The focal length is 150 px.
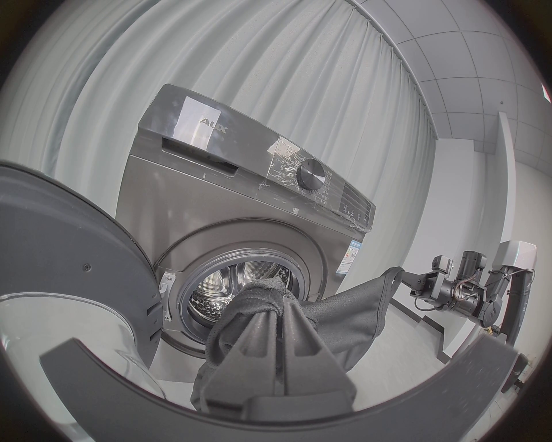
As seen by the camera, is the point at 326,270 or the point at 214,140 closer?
the point at 214,140

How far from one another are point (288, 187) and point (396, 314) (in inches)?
97.70

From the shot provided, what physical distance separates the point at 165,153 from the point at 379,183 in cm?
133.8

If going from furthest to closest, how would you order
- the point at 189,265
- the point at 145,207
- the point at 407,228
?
1. the point at 407,228
2. the point at 189,265
3. the point at 145,207

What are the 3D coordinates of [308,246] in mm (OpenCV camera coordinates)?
(76, 61, 344)

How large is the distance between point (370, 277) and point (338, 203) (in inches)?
63.61

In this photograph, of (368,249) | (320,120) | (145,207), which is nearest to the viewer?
(145,207)

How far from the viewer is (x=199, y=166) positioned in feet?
0.666

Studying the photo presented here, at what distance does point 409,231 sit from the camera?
1.614 m

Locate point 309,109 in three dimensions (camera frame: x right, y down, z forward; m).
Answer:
(0.189, -0.618, 0.698)

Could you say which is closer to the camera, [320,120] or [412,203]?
[320,120]

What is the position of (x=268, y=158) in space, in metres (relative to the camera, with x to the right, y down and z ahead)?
(-0.012, -0.103, 0.237)

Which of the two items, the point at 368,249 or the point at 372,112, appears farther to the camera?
the point at 368,249

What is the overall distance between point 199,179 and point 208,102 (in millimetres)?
123

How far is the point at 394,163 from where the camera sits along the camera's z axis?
1.073m

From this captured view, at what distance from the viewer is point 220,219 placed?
240 mm

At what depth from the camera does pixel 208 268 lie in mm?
257

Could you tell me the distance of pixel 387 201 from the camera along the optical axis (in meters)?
1.158

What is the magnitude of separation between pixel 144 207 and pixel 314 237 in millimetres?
335

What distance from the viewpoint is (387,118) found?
91.3 cm

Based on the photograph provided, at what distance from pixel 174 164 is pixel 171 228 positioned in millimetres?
100

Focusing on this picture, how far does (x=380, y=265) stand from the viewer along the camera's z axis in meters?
1.478

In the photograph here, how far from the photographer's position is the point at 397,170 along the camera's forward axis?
1.115 m
